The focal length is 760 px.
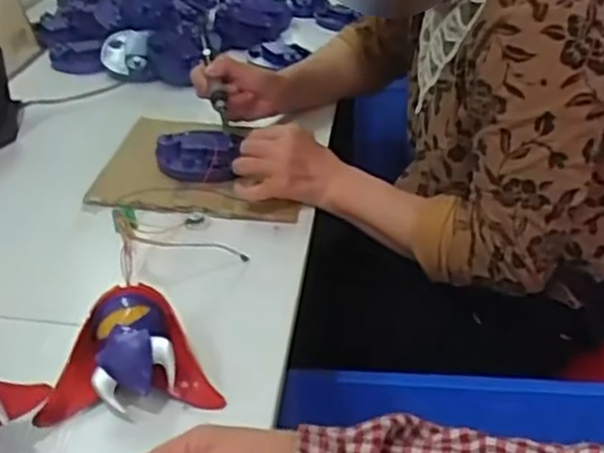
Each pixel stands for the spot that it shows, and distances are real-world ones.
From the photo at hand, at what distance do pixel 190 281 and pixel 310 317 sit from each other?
20.6 cm

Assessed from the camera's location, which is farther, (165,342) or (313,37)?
(313,37)

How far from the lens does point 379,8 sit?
1123 mm

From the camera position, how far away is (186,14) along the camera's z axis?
4.124 feet

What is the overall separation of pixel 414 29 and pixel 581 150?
1.216ft

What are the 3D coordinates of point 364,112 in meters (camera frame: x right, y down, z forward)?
(0.093, -0.171, 1.137)

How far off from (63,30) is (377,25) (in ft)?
1.62

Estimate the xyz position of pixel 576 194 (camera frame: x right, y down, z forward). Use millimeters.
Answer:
(268, -31, 739)

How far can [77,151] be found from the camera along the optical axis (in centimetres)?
93.0

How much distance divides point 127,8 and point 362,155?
0.43m

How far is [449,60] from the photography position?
0.79 meters

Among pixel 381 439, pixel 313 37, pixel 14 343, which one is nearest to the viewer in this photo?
pixel 381 439

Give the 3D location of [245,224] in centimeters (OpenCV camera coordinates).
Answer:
(-5.6, -0.2, 75.4)

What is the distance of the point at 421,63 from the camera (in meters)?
0.84

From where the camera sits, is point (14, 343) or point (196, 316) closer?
point (14, 343)

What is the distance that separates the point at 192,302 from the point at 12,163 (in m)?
0.32

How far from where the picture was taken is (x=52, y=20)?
3.947 ft

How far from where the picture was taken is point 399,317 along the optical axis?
0.86 meters

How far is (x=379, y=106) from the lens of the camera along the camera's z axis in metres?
1.12

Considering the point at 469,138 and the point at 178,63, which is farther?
the point at 178,63

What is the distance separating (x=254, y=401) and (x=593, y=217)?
390mm

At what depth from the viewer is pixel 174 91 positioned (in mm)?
1044

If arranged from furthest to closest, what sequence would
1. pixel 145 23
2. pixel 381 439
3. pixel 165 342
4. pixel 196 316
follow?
1. pixel 145 23
2. pixel 196 316
3. pixel 165 342
4. pixel 381 439
